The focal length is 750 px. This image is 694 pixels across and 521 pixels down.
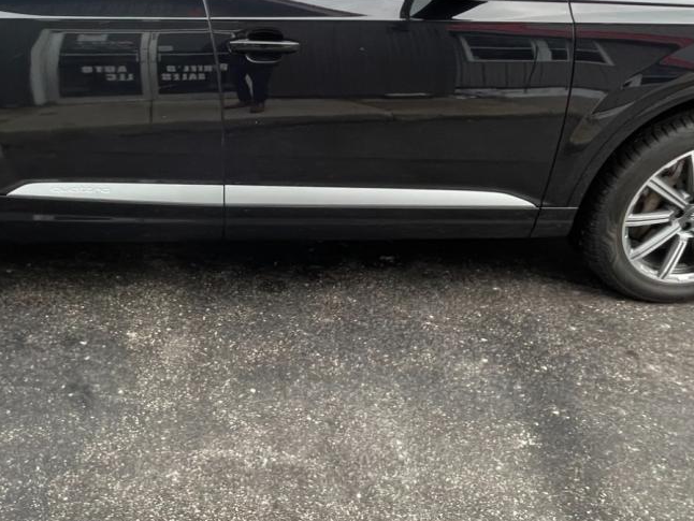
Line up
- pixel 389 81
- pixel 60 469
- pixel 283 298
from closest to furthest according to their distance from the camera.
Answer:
1. pixel 60 469
2. pixel 389 81
3. pixel 283 298

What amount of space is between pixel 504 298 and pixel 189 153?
4.74 feet

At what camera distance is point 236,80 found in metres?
2.59

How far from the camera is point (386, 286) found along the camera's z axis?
10.7 feet

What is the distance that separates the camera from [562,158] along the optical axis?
9.50 ft

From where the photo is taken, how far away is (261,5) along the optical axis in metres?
2.52

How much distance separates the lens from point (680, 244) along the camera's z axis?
125 inches

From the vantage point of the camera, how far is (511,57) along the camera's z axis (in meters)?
2.69

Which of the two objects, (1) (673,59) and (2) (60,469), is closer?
(2) (60,469)

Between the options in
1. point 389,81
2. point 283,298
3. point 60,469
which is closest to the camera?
point 60,469

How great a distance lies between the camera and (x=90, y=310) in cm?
302

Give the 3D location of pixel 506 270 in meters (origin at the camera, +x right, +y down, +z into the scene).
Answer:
(0.68, 0.04, 3.45)

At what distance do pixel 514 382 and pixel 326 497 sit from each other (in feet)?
2.88

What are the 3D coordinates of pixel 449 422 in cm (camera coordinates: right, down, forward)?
(32, 53, 256)

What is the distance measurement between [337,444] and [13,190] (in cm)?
152

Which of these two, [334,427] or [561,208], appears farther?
[561,208]

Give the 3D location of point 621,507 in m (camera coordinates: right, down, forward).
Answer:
(0.76, 0.69, 2.29)

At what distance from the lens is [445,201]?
2.92 metres

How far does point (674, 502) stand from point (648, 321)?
99cm

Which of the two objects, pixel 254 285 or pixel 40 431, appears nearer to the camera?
pixel 40 431

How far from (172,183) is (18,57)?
2.33 ft

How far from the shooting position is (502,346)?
2950mm

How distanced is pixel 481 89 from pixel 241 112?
857 mm
